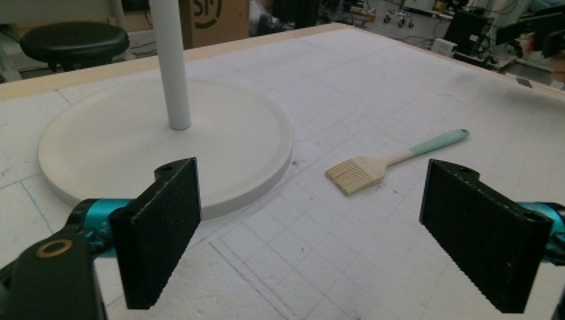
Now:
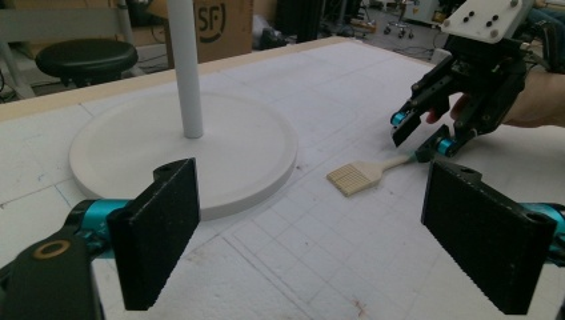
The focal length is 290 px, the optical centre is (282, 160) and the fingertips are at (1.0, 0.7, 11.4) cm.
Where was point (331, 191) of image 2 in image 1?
[330, 189]
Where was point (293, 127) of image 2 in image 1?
[290, 118]
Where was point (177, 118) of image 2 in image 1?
[162, 107]
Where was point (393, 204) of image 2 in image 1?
[398, 205]
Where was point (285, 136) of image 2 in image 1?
[281, 128]
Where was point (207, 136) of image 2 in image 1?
[194, 128]
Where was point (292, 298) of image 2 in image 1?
[285, 313]
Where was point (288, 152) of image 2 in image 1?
[283, 146]
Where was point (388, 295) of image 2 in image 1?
[393, 310]
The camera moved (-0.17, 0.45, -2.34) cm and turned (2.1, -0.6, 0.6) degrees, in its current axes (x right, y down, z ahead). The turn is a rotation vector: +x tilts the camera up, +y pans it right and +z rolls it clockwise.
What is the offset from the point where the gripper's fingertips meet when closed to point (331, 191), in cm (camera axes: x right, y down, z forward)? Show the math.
Match in image 1: (330, 189)
Lens distortion: small
With the camera's turn undone = (330, 189) rotated by (-2.1, 0.6, -0.6) degrees = (334, 199)
Disparity in y = 199 − 191 = 8 px, too small to triangulate
Estimated depth ≈ 25.8 cm
Right of the camera = (x − centre x) × depth ÷ focal length = (331 − 282) × 25.8 ÷ 290 = 4.4 cm
Down from the camera = (y − centre y) × depth ÷ focal length = (191 − 160) × 25.8 ÷ 290 = 2.8 cm
From the fingertips = (right, down, depth) − fingertips = (4.4, 2.8, 25.8) − (1.0, 0.7, 11.4) = (3.4, 2.1, 14.4) cm
Between the fingers? no
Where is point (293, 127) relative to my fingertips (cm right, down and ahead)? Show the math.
Match in image 1: (290, 118)
Lens distortion: small
With the camera's turn undone = (290, 118) rotated by (-2.1, 0.6, -0.6) degrees = (293, 129)
Disparity in y = 129 − 127 = 2 px, too small to triangulate
Estimated depth ≈ 34.2 cm
Right of the camera = (x − centre x) × depth ÷ focal length = (293 − 282) × 34.2 ÷ 290 = 1.3 cm
Down from the camera = (y − centre y) × depth ÷ focal length = (127 − 160) × 34.2 ÷ 290 = -3.9 cm
From the fingertips = (right, down, depth) − fingertips = (1.3, -3.9, 34.2) − (1.0, 0.7, 11.4) = (0.3, -4.6, 22.8) cm
Between the fingers? no
